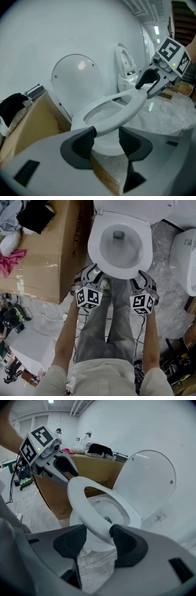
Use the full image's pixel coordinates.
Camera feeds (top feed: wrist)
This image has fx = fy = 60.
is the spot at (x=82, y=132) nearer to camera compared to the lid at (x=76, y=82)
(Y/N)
Y.

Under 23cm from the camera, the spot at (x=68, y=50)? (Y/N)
N.

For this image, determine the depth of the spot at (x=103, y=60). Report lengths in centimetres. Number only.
71

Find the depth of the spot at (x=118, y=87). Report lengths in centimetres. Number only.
106

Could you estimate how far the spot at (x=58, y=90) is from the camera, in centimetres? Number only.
33

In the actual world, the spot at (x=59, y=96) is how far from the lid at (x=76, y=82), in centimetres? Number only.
15

